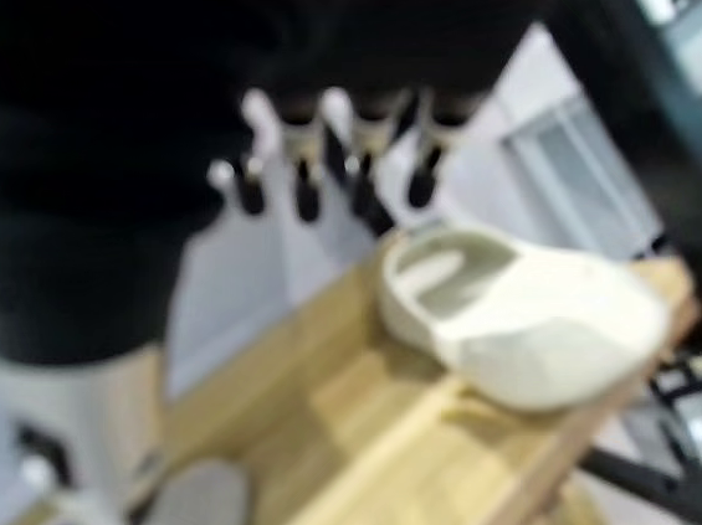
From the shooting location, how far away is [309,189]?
15.8cm

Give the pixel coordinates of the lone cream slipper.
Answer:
(523, 319)

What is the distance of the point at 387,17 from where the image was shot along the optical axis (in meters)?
0.068

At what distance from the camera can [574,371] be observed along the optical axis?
197 mm

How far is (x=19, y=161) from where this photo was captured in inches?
2.11

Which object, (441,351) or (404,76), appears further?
(441,351)

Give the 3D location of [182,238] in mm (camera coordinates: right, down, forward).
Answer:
(-30, -4, 69)

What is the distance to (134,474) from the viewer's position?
12.8cm

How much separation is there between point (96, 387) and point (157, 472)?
0.077m

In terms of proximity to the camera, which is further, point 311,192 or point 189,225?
point 311,192

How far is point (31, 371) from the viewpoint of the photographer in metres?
0.078

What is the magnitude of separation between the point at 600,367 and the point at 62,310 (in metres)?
0.219

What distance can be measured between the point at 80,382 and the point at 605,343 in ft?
0.706

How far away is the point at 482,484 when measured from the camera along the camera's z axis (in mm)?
184

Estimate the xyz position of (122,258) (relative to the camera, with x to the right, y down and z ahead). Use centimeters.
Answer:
(-3.8, -0.1, 6.5)

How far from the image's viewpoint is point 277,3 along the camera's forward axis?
2.11 inches

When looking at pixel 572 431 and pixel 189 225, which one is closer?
pixel 189 225

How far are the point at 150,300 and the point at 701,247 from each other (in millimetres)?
276
